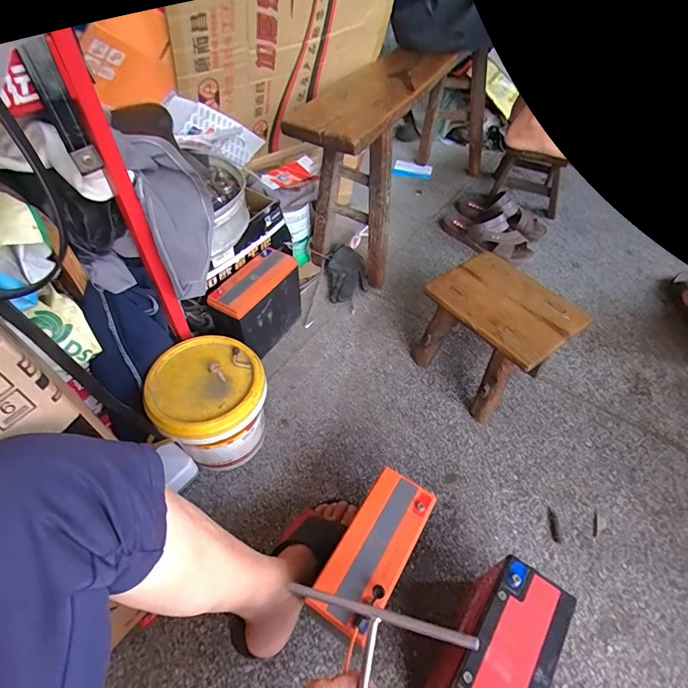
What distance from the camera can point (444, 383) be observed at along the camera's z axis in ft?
2.71

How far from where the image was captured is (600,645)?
0.55 metres

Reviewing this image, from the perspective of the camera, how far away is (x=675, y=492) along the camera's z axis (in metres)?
0.69

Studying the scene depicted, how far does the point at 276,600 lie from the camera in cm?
46.2

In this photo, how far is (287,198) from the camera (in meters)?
1.00

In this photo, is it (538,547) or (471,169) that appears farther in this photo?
(471,169)

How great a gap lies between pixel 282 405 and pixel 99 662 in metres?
0.52

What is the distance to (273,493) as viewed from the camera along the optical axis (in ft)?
2.19

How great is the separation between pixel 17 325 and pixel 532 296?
751 millimetres

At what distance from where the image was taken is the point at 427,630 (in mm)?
373

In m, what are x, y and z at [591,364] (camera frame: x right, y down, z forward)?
(0.539, 0.044, 0.877)

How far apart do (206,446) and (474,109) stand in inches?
52.57

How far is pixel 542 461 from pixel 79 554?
70.7 cm

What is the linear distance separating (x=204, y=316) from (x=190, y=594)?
495 mm

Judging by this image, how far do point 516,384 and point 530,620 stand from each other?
483mm

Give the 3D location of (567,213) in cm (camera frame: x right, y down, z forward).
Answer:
(73.9, -43.0, 133.4)

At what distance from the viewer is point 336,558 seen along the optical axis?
457mm

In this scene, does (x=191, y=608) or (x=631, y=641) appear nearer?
(x=191, y=608)

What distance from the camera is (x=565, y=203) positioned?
137.3 centimetres

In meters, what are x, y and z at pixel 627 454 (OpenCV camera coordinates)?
(0.518, 0.202, 0.738)

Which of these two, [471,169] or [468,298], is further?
[471,169]

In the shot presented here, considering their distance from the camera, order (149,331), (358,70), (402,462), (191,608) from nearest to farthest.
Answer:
1. (191,608)
2. (149,331)
3. (402,462)
4. (358,70)

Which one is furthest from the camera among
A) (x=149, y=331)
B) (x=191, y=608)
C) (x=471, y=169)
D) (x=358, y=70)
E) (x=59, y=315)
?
(x=471, y=169)
